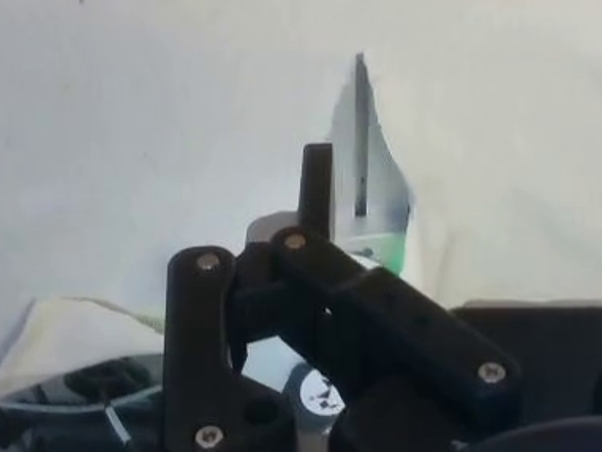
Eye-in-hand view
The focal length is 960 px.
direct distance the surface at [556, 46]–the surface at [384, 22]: 0.112 meters
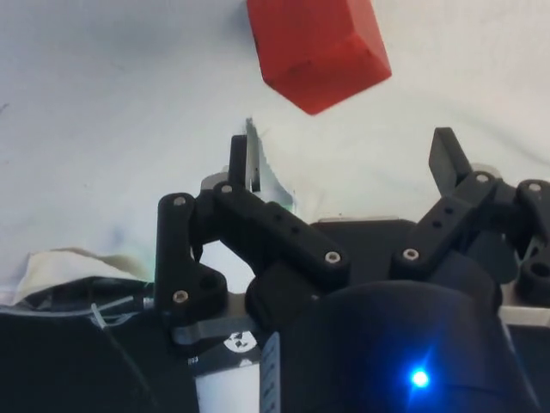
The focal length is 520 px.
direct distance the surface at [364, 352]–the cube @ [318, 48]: 0.165 meters
